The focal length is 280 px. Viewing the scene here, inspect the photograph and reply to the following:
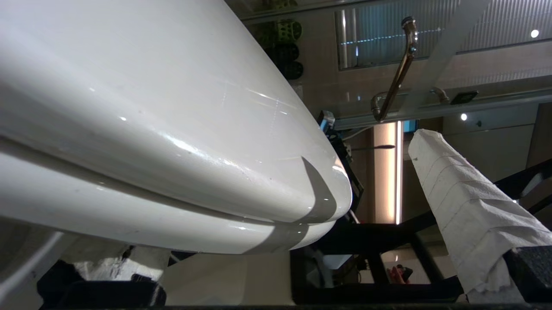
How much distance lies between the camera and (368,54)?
160.4 cm

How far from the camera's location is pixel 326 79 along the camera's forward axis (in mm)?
1616

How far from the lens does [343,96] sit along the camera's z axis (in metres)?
1.658

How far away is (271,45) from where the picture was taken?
150.4 centimetres

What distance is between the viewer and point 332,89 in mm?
1640

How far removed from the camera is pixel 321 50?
61.33 inches

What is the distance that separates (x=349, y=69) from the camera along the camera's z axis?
5.318 feet
